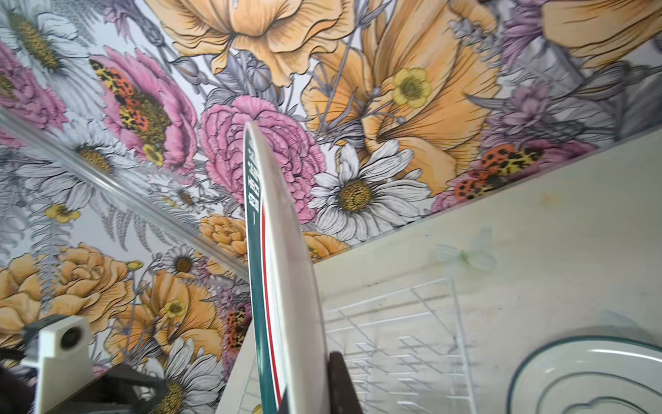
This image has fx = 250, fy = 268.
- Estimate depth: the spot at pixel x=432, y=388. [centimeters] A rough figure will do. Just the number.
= 36
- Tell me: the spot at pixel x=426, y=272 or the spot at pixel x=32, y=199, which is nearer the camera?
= spot at pixel x=426, y=272
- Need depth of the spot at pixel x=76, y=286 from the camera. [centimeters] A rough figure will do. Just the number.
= 66
